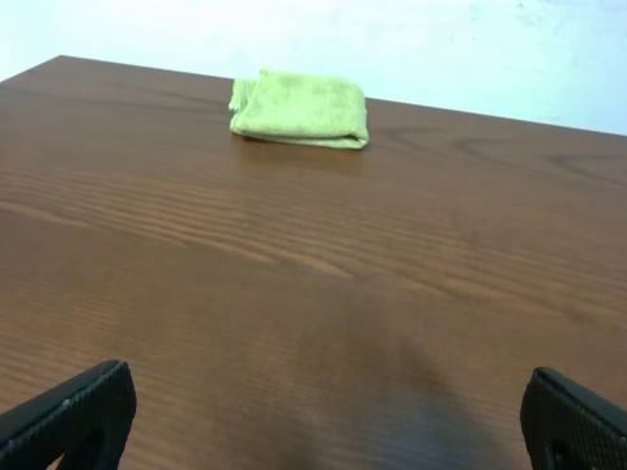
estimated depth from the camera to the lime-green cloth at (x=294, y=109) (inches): 18.5
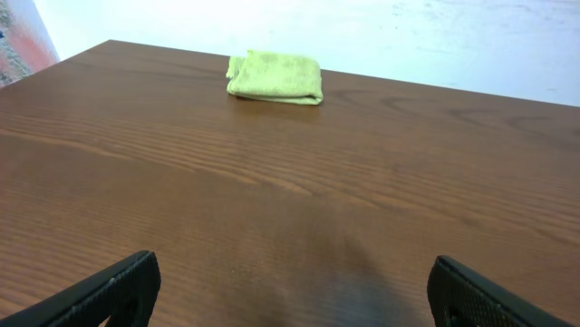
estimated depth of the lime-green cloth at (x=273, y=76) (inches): 18.6
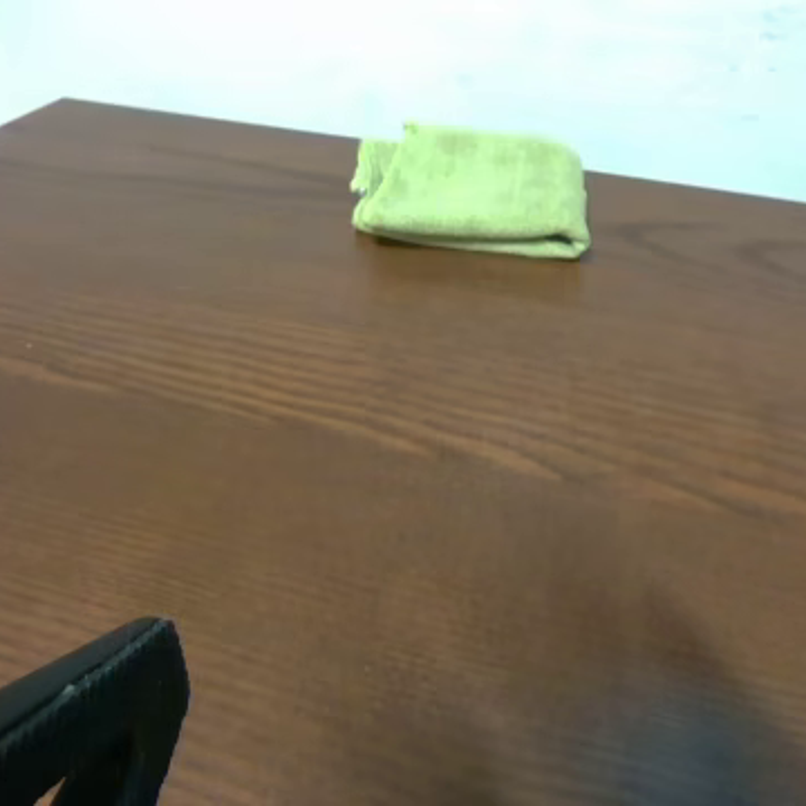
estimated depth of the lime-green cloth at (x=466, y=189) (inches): 18.6
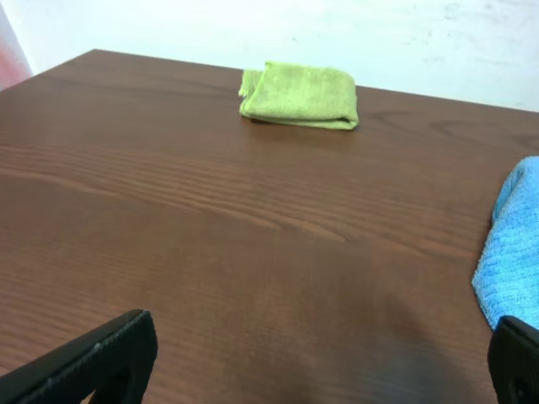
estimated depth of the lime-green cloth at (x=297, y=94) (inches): 18.6
